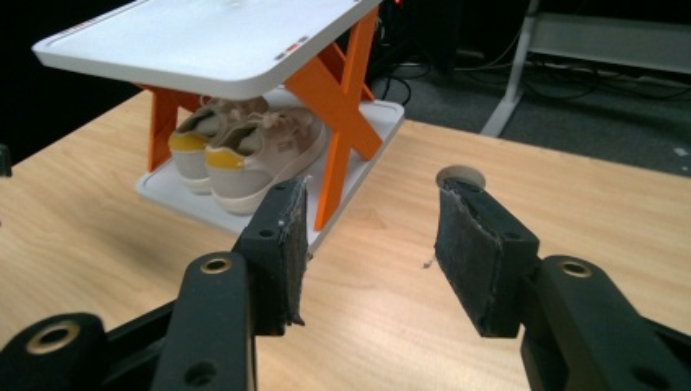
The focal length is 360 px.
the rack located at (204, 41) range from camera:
259 mm
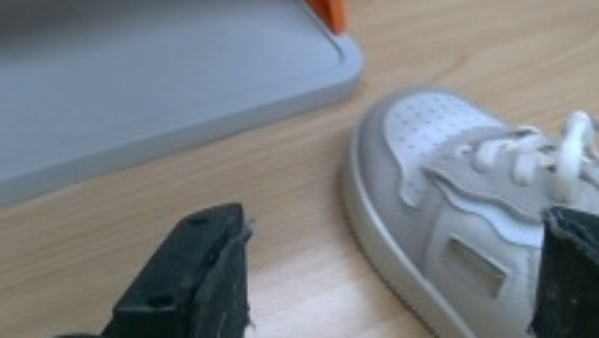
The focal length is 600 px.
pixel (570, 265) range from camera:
87 mm
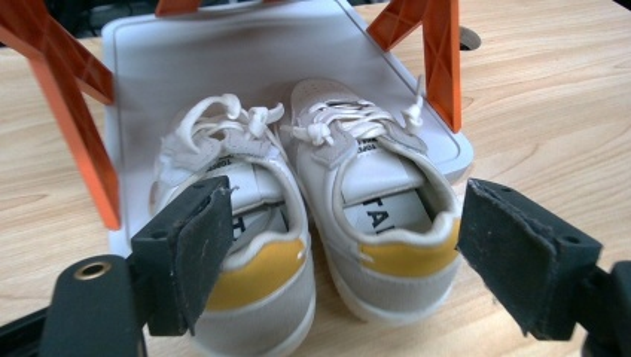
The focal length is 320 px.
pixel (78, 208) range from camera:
200 mm
